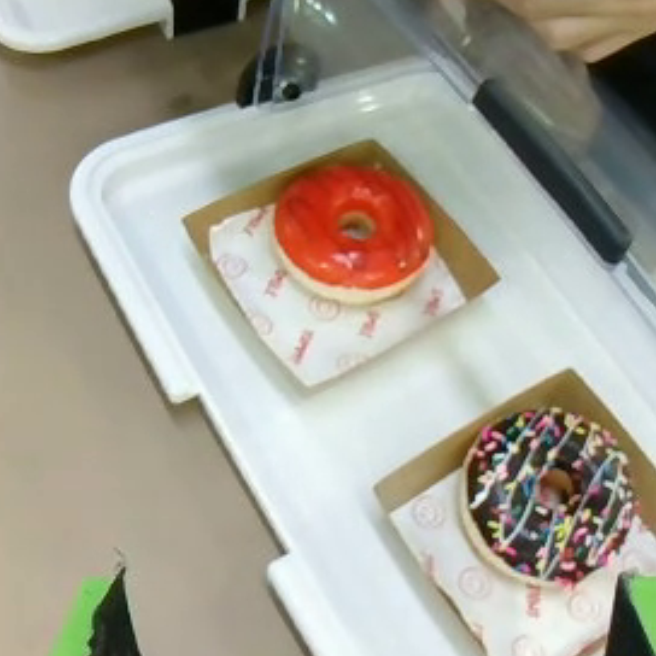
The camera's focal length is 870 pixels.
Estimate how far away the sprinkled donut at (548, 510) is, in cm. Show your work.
Physical size ≈ 9.2 cm
Edges: (549, 408), (549, 584)
Size in the image = 584 - 408 = 176 px
Distance = focal length * physical size / size in the image = 870 * 9.2 / 176 = 45.5 cm
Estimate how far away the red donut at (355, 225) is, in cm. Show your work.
Physical size ≈ 9.3 cm
Edges: (273, 233), (432, 233)
Size in the image = 432 - 273 = 159 px
Distance = focal length * physical size / size in the image = 870 * 9.3 / 159 = 50.9 cm
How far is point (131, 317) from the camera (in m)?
0.46
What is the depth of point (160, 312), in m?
0.47
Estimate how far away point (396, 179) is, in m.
0.52
